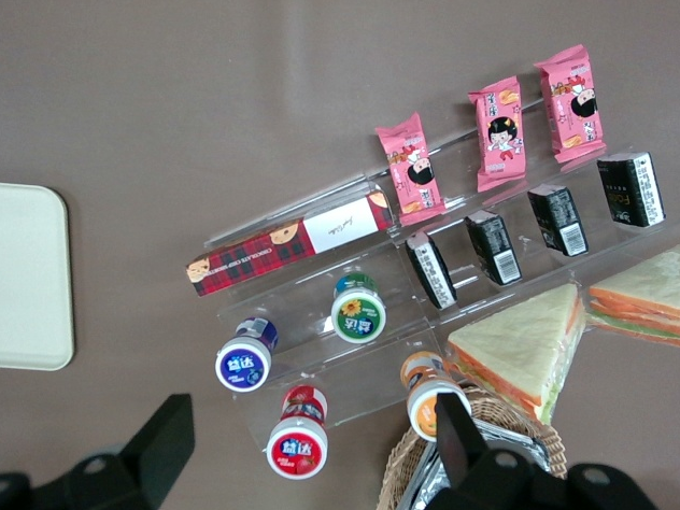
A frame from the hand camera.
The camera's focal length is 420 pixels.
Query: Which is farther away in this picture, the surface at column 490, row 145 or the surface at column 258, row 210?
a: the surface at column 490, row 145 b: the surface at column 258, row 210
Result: b: the surface at column 258, row 210
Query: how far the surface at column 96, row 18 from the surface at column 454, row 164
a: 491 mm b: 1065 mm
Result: a: 491 mm
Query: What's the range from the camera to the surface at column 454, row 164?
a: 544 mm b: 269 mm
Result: a: 544 mm
